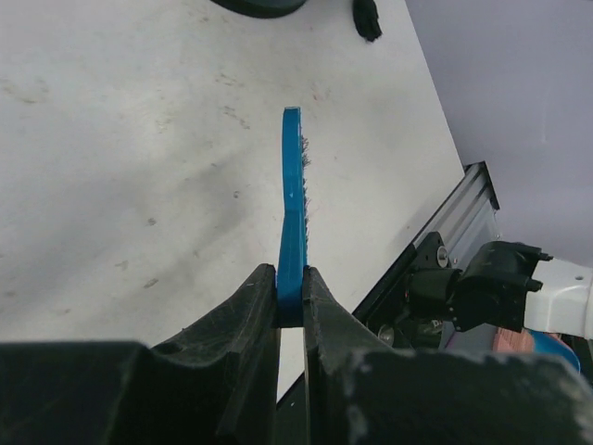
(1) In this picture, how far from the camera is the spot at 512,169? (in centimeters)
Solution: 65.1 centimeters
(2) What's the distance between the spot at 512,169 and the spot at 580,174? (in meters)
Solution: 0.095 meters
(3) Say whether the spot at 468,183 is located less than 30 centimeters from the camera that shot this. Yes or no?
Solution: no
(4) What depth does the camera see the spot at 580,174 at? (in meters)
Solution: 0.589 meters
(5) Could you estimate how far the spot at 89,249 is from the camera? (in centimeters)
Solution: 26.6 centimeters
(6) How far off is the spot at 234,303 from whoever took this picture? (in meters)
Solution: 0.104 meters
